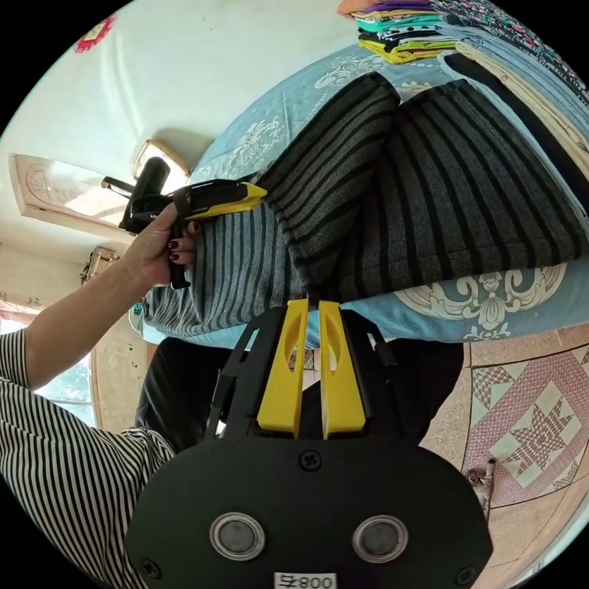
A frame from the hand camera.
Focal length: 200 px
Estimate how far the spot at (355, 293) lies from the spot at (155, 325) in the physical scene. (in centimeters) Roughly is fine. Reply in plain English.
My estimate is 65 cm.

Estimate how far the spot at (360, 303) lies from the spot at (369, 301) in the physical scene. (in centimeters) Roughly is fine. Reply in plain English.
My estimate is 1 cm.

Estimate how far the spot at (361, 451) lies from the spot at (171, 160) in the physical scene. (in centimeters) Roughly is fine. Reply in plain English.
My estimate is 138 cm.

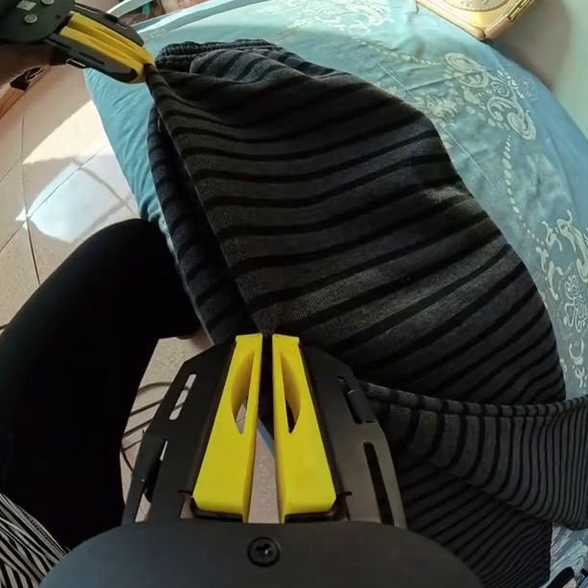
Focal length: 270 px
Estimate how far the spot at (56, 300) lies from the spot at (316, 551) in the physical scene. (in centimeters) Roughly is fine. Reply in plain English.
My estimate is 32 cm.

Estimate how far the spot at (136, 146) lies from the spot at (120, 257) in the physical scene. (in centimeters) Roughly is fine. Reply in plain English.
My estimate is 22 cm.

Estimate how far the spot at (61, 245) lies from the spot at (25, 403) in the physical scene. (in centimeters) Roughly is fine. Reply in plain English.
My estimate is 123 cm.

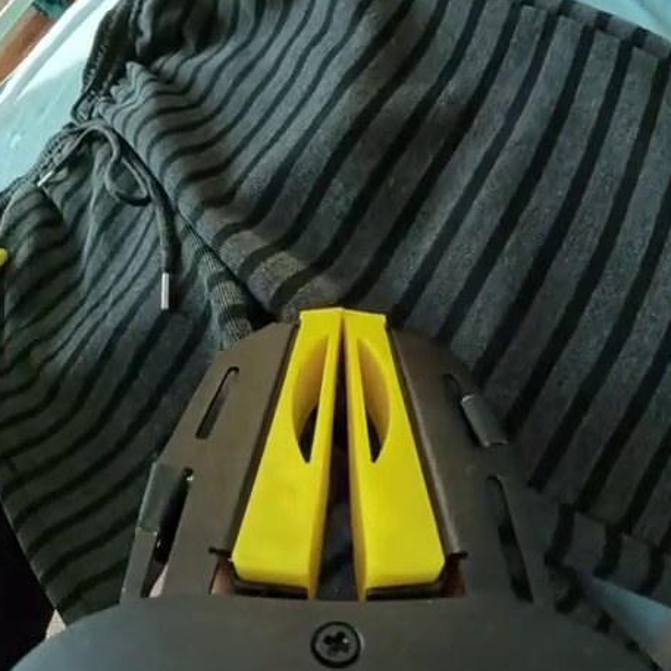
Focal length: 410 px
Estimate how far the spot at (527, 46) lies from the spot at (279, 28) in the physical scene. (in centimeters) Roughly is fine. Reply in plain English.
My estimate is 21 cm.

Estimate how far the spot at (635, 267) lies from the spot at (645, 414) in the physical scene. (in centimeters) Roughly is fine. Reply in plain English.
My estimate is 9 cm.

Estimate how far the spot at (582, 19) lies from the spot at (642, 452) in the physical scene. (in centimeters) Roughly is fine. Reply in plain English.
My estimate is 30 cm.

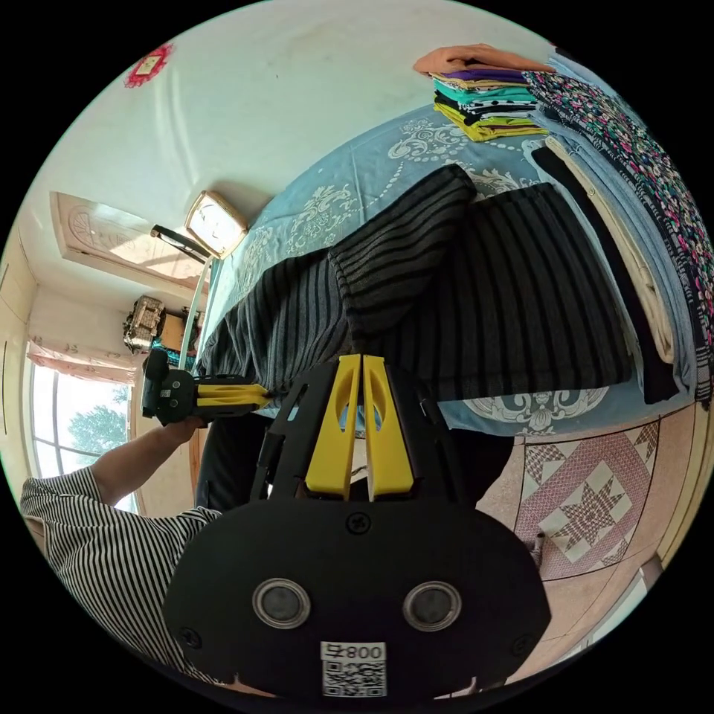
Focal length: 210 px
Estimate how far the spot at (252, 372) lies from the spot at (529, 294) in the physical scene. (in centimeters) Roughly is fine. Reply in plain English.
My estimate is 61 cm.

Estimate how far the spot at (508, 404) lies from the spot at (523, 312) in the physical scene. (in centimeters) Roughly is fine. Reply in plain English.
My estimate is 11 cm.

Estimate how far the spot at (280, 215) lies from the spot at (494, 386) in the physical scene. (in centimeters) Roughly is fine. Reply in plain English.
My estimate is 94 cm.

